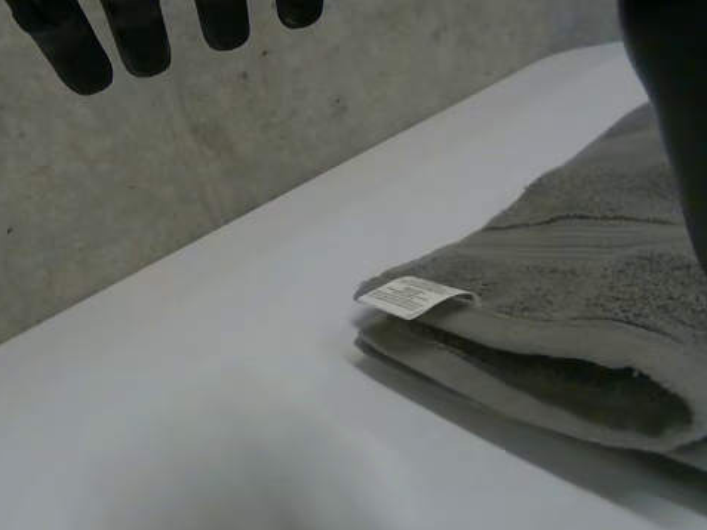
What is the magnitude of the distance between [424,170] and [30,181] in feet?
1.351

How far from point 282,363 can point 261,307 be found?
0.097 m

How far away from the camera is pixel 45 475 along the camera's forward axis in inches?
13.41

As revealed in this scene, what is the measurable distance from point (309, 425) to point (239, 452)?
39mm

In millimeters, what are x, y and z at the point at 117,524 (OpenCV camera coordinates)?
(-116, 128, 283)

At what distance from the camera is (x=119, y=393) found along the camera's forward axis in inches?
15.93

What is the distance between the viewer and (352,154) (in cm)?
78.8

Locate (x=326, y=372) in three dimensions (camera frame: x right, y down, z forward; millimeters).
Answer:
(-16, 63, 343)

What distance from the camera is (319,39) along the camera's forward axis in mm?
731

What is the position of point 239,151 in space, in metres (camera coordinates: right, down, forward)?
(-0.138, -0.137, 0.692)

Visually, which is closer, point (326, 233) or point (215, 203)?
point (326, 233)

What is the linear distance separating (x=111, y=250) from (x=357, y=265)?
308 mm

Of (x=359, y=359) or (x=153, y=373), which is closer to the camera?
(x=359, y=359)

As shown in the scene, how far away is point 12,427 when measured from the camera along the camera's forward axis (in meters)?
0.409

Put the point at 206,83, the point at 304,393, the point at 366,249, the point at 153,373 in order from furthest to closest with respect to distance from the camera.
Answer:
1. the point at 206,83
2. the point at 366,249
3. the point at 153,373
4. the point at 304,393

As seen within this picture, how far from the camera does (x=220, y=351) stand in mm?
411

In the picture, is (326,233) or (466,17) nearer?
(326,233)

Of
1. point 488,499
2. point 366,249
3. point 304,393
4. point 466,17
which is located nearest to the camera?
point 488,499

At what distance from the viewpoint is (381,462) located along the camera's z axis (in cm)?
26.4

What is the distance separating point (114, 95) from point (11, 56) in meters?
0.103

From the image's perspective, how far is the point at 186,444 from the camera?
32.2 cm

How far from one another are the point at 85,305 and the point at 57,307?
0.108 ft

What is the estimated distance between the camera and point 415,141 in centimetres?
76.0
